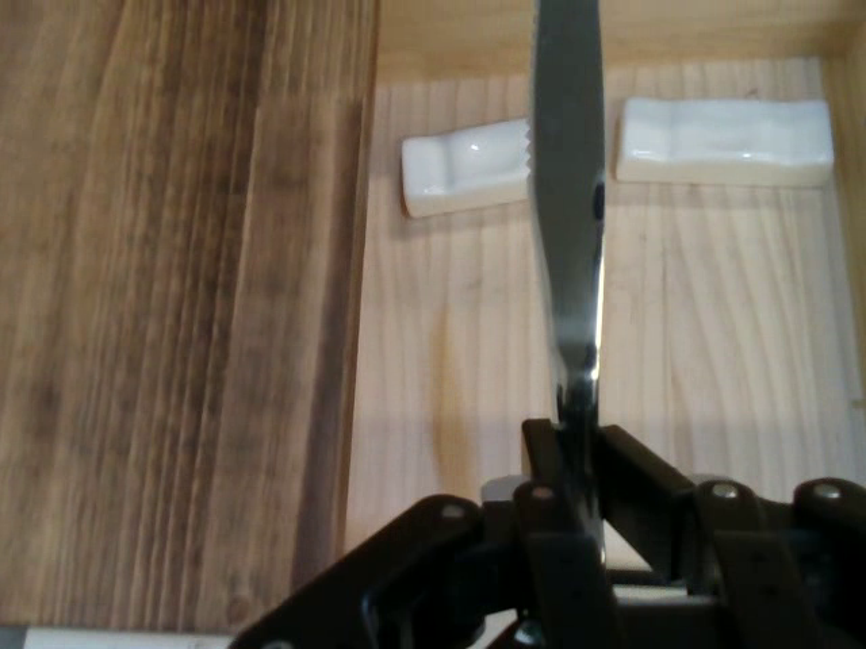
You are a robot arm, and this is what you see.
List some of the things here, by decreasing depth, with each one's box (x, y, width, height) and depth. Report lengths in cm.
- white ceramic chopstick rest: [402, 119, 126, 99]; 44.4 cm
- white ceramic chopstick rest: [617, 99, 217, 88]; 42.9 cm
- wooden tray: [346, 0, 520, 546]; 41.6 cm

